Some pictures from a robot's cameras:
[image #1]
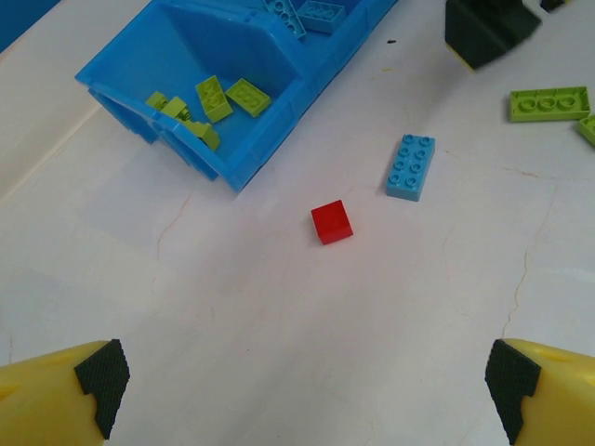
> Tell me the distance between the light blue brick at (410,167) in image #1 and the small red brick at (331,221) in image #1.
Roughly 0.093m
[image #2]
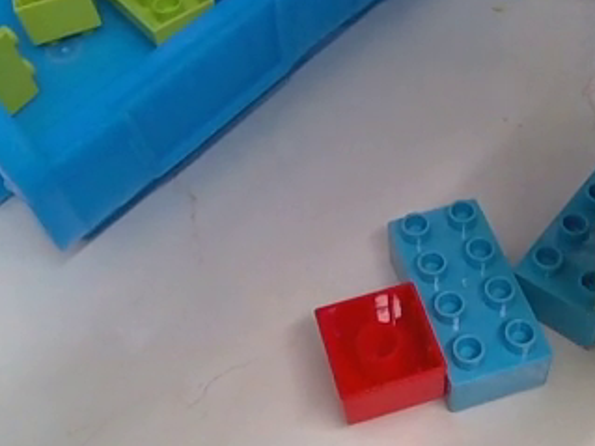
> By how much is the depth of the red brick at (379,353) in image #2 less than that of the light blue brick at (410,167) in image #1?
0.138m
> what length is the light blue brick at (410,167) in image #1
Roughly 0.066m
